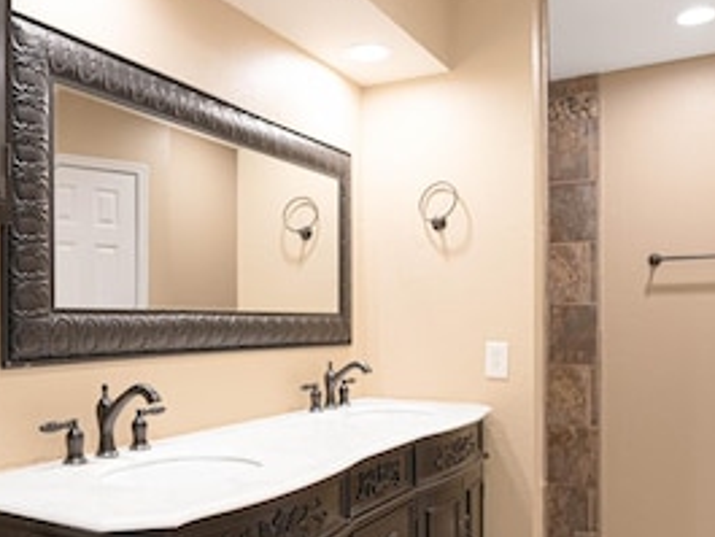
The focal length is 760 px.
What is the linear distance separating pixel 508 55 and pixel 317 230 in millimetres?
940

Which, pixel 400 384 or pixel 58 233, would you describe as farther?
pixel 400 384

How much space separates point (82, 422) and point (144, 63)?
940 mm

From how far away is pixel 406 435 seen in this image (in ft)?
6.77

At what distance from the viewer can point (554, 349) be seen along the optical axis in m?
4.19

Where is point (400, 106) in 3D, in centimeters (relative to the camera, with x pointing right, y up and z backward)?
(15, 61, -316)

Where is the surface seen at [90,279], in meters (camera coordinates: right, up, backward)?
(-0.65, -0.03, -1.78)

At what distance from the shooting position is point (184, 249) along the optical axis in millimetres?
2140

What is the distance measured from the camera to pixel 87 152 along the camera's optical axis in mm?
1808

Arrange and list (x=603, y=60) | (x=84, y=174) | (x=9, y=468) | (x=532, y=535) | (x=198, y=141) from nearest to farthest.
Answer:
(x=9, y=468), (x=84, y=174), (x=198, y=141), (x=532, y=535), (x=603, y=60)

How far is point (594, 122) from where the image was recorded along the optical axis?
168 inches

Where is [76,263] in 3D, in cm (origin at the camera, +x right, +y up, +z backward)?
(-67, 1, -174)

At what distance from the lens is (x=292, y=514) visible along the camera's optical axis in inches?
58.6

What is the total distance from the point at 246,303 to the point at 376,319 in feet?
2.86

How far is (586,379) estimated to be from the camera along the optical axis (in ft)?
13.6

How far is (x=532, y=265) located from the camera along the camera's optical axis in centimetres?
286

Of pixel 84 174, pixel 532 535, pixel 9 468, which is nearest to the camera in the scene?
pixel 9 468

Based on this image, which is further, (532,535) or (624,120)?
(624,120)

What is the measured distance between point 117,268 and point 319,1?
41.2 inches

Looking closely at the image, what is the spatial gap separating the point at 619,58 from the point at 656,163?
1.79ft

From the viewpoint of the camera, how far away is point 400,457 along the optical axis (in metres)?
2.06

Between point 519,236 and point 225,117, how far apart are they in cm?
117

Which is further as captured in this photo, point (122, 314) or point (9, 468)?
point (122, 314)
